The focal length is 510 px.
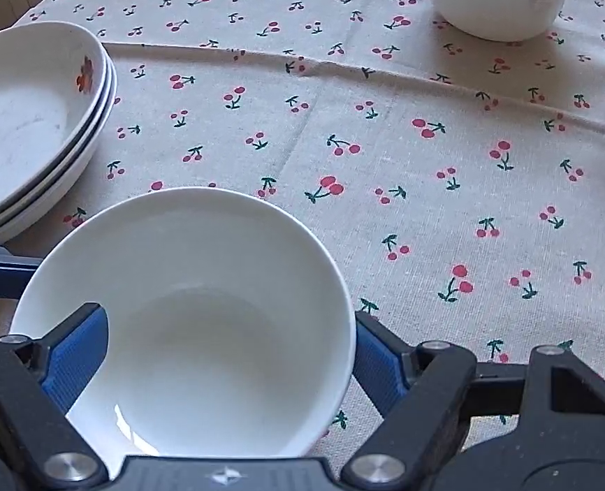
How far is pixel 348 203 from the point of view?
0.235 m

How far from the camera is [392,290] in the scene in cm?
20.9

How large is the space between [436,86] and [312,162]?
8.3cm

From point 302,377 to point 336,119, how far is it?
15.9cm

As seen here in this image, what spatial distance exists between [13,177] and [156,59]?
4.76 inches

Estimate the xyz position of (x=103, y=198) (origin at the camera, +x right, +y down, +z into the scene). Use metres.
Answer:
(-0.100, -0.023, 0.250)

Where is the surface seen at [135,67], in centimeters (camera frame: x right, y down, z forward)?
(-10.7, -11.5, 31.1)

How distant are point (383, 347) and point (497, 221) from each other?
0.131 m

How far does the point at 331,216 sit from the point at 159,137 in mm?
108

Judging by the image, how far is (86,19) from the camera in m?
0.356

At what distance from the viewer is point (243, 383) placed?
0.505ft

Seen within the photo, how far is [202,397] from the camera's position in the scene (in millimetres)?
154

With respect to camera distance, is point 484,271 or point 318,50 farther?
point 318,50

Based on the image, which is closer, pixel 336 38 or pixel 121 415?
pixel 121 415

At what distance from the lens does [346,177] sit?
0.243m

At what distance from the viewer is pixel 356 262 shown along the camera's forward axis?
218mm

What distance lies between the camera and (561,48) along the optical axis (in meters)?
0.285

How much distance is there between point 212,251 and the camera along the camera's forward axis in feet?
0.528

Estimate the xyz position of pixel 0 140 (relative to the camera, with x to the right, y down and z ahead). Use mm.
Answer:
(-187, -64, 280)

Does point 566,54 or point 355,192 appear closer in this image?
point 355,192

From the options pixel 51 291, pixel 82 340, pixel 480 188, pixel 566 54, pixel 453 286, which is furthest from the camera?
pixel 566 54

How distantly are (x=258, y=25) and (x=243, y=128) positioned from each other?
102 millimetres

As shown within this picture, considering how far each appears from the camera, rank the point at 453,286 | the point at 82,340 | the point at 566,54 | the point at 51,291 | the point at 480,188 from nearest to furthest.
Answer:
the point at 82,340 < the point at 51,291 < the point at 453,286 < the point at 480,188 < the point at 566,54
